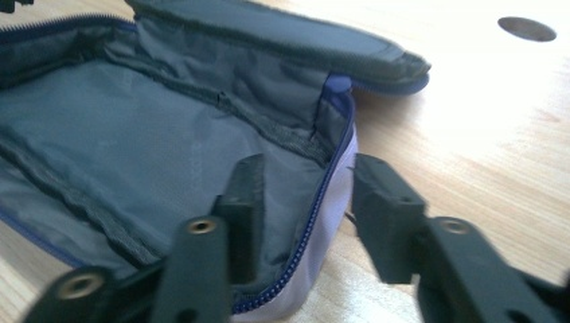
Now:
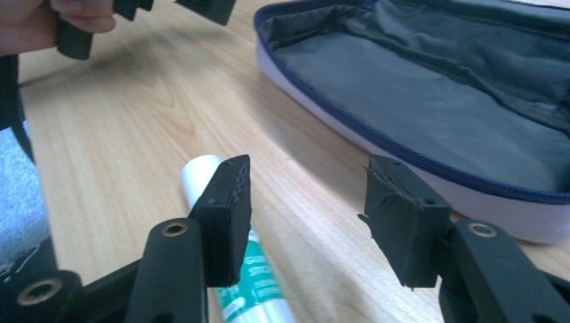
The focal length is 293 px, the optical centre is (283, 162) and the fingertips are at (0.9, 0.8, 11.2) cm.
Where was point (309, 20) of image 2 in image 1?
[40, 51]
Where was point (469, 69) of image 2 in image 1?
[233, 97]
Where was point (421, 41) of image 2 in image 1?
[188, 66]
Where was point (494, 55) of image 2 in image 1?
[253, 80]
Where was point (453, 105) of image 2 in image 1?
[214, 145]
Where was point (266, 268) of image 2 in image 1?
out of view
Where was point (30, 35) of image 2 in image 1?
out of view
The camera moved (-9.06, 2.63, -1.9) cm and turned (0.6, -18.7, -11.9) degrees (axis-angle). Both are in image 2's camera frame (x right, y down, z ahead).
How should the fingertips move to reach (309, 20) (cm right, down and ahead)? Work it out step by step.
In image 1: (40, 51)
Lens distortion: small
With the camera's turn undone = (40, 51) rotated by (-0.6, 18.7, 11.9) degrees = (192, 42)
Disparity in x = 192 - 309 = -117 px
Pixels from centre = 192 - 283 = -91 px
Depth = (focal length * move right - pixels from centre * move ahead) / disparity = (293 * (-9.06) - (-91) * (-1.9)) / (-117) = (-2654.58 - 172.9) / (-117) = -2827.48 / (-117) = 24.2 cm
Right of the camera = (x - centre x) * depth / focal length = (309 - 283) * 24.2 / 293 = 2.1 cm
Down from the camera = (y - centre y) * depth / focal length = (20 - 162) * 24.2 / 293 = -11.7 cm
Offset = (right, down, depth) - fingertips = (2.1, -11.7, 24.2) - (0.9, 0.8, 11.2) = (1.2, -12.5, 13.0) cm
Would the fingertips close on that exact spot? no
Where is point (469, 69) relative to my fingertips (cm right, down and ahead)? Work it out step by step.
In image 1: (233, 97)
Lens distortion: small
With the camera's turn undone = (233, 97) rotated by (-0.6, 18.7, 11.9) degrees = (343, 101)
Disparity in x = 343 - 469 = -126 px
Pixels from centre = 343 - 283 = 60 px
Depth = (focal length * move right - pixels from centre * move ahead) / disparity = (293 * (-9.06) - 60 * (-1.9)) / (-126) = (-2654.58 - (-114)) / (-126) = -2540.58 / (-126) = 20.2 cm
Right of the camera: about 13.0 cm
Down from the camera: about -6.5 cm
Offset = (right, down, depth) - fingertips = (13.0, -6.5, 20.2) - (0.9, 0.8, 11.2) = (12.1, -7.3, 9.0) cm
Would the fingertips close on that exact spot? no
